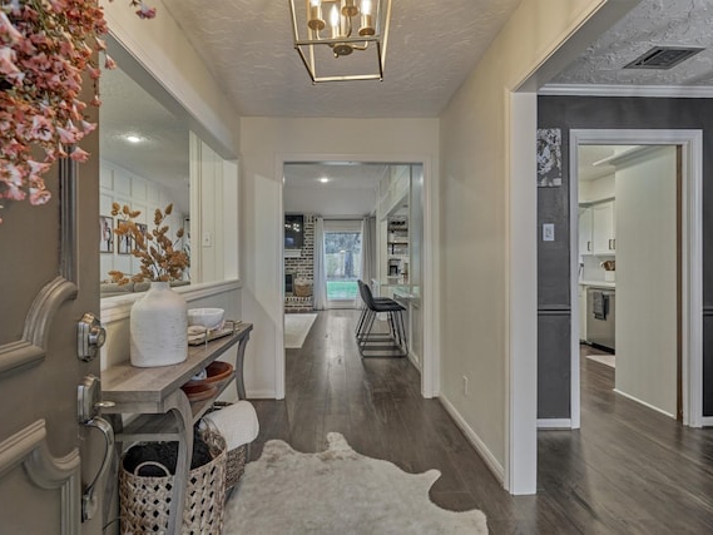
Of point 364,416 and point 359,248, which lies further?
point 359,248

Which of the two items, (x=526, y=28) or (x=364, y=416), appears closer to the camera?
(x=526, y=28)

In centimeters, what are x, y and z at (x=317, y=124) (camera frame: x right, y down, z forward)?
(-33, -121, 325)

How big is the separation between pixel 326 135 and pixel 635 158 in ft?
8.49

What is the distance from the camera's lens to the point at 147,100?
312cm

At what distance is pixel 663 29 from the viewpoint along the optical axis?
2110mm

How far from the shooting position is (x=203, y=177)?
3169mm

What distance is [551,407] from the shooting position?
278 cm

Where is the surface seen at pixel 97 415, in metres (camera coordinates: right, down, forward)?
(-0.55, 0.31, 0.80)

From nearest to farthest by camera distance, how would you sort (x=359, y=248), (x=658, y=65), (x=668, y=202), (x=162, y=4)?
(x=162, y=4) < (x=658, y=65) < (x=668, y=202) < (x=359, y=248)

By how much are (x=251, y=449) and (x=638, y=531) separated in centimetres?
194

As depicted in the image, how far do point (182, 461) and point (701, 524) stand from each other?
7.16 feet

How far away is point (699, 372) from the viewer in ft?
9.23

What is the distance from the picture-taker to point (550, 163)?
2.79 m

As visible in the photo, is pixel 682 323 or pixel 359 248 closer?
pixel 682 323

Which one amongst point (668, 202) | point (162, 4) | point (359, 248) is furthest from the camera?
point (359, 248)

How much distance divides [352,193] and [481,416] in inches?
252

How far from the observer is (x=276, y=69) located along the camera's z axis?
8.03ft

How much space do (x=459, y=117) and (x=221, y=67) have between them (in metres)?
1.63

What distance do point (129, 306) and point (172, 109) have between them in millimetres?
1161

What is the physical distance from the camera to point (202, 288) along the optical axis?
7.61 ft

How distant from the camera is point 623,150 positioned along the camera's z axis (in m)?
3.48

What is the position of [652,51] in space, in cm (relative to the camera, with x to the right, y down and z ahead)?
(174, -127, 233)
